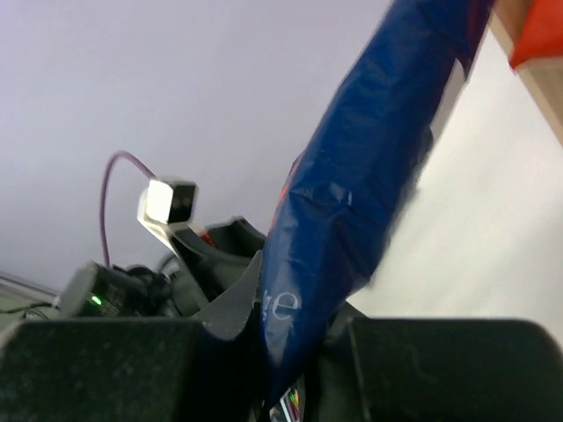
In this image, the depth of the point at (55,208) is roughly 653 mm.
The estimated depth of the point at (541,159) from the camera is 476 mm.
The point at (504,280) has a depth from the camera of 433 mm.
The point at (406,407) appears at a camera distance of 29 mm.
